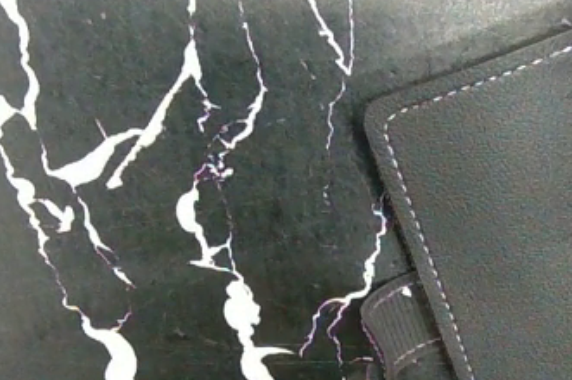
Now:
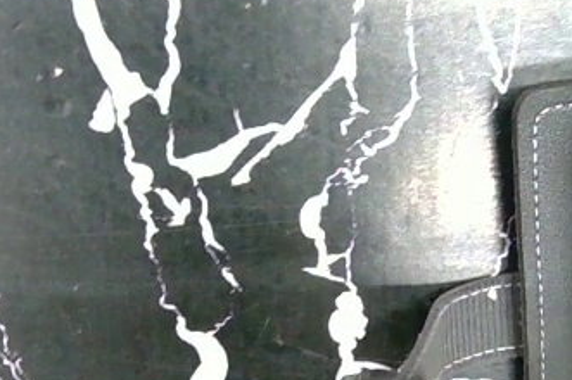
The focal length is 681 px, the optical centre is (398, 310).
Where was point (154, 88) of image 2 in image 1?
[20, 108]
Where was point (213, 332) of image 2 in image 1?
[116, 328]
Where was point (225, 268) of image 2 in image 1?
[116, 268]
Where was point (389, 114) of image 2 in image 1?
[242, 108]
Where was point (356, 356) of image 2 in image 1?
[256, 342]
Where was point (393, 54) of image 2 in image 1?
[233, 50]
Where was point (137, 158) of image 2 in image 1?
[17, 173]
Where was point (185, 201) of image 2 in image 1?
[68, 208]
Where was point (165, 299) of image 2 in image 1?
[67, 301]
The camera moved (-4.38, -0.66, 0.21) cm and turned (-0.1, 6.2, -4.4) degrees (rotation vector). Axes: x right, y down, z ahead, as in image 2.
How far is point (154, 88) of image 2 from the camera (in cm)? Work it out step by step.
In image 1: (20, 108)
Lens distortion: small
Corrected for the turn = (20, 108) rotated by (0.1, -6.2, 4.4) degrees = (-65, 59)
Disparity in x = -65 - 154 = -219 px
Pixels from centre = -65 - 398 = -463 px
Depth = (focal length * move right - pixels from centre * move ahead) / disparity = (681 * (-4.38) - (-463) * 0.21) / (-219) = (-2982.78 - (-97.23)) / (-219) = -2885.55 / (-219) = 13.2 cm
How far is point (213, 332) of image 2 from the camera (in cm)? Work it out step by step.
In image 1: (116, 328)
Lens distortion: small
Corrected for the turn = (116, 328) rotated by (0.1, -6.2, 4.4) degrees = (25, 302)
Disparity in x = 25 - 213 = -188 px
Pixels from centre = 25 - 398 = -373 px
Depth = (focal length * move right - pixels from centre * move ahead) / disparity = (681 * (-4.38) - (-373) * 0.21) / (-188) = (-2982.78 - (-78.33)) / (-188) = -2904.45 / (-188) = 15.4 cm
